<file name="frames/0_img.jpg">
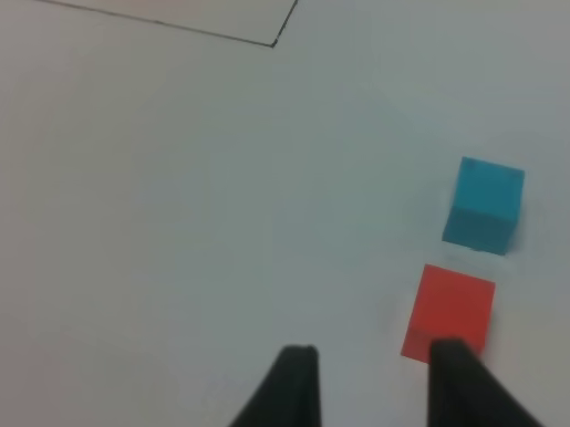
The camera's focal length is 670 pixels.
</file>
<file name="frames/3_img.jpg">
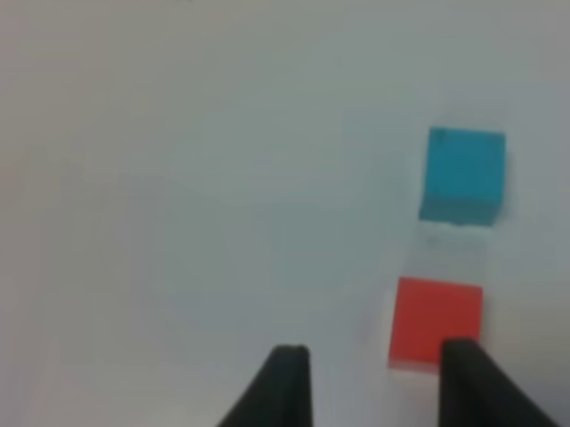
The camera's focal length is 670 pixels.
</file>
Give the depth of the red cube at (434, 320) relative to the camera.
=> The camera is separated from the red cube at (434, 320) by 12.1 in.
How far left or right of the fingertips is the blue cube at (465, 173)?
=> Seen from the wrist camera, the blue cube at (465, 173) is offset from the fingertips by 2.5 in to the right.
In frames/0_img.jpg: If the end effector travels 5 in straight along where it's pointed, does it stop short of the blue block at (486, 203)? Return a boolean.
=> True
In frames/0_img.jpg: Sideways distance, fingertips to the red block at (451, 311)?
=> The off-center distance of the red block at (451, 311) from the gripper centerline is 2.3 in to the right.
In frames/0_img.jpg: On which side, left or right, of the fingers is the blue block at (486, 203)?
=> For alignment with the blue block at (486, 203), the direction of travel is right.
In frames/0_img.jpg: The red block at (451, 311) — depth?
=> Looking through the camera, the red block at (451, 311) is about 14.0 in away.
